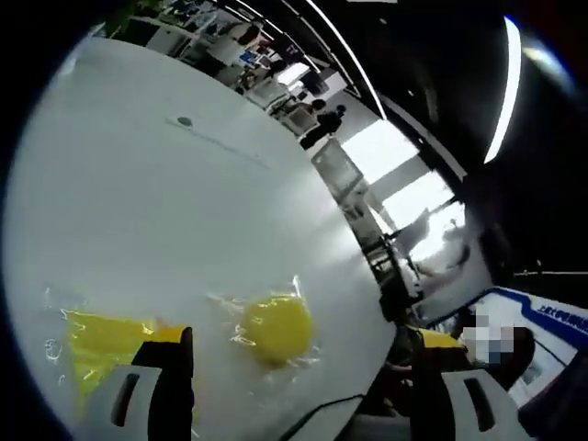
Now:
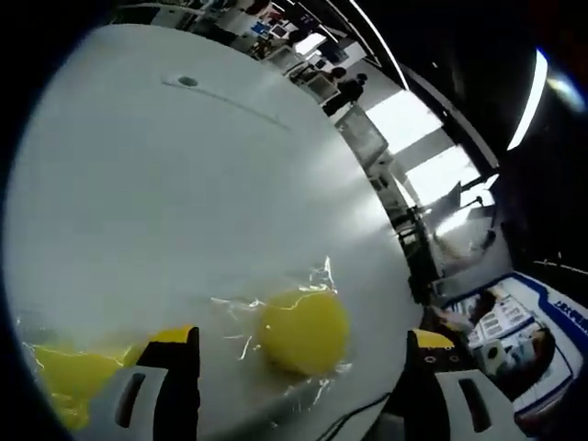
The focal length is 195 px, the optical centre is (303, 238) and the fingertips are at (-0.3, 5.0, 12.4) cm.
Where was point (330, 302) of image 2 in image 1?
[297, 303]
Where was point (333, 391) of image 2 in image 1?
[308, 382]
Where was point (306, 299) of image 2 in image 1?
[276, 301]
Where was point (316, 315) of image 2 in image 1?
[285, 314]
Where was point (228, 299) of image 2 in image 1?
[221, 297]
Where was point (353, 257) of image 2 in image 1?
[324, 277]
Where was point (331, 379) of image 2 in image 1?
[305, 371]
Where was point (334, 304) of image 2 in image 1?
[301, 305]
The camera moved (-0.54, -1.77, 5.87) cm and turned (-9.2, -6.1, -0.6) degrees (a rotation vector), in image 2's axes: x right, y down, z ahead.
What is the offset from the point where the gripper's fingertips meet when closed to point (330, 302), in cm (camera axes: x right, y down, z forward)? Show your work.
Same point in image 1: (297, 303)
Lens distortion: small
Corrected for the turn = (297, 303) rotated by (9.2, 6.1, 0.6) degrees = (317, 270)
Disparity in y = 270 − 302 = -32 px
Pixels from centre = 270 − 238 = 32 px
Depth = (focal length × move down − pixels from centre × move ahead) / disparity = (195 × (-1.77) − 32 × 5.87) / (-32) = (-345.15 − 187.84) / (-32) = -532.99 / (-32) = 16.7 cm
Right of the camera ≈ 2.4 cm
Down from the camera ≈ 5.7 cm
Offset = (right, down, depth) − fingertips = (2.4, 5.7, 16.7) − (-0.3, 5.0, 12.4) = (2.7, 0.7, 4.3) cm
Between the fingers? no
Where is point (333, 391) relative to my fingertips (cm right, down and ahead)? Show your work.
Same point in image 1: (308, 382)
Lens distortion: too large to triangulate
Depth by eye ≈ 16.4 cm
Right of the camera ≈ 3.2 cm
Down from the camera ≈ 16.8 cm
Offset = (right, down, depth) − fingertips = (3.2, 16.8, 16.4) − (-0.3, 5.0, 12.4) = (3.5, 11.8, 4.0) cm
Between the fingers? no
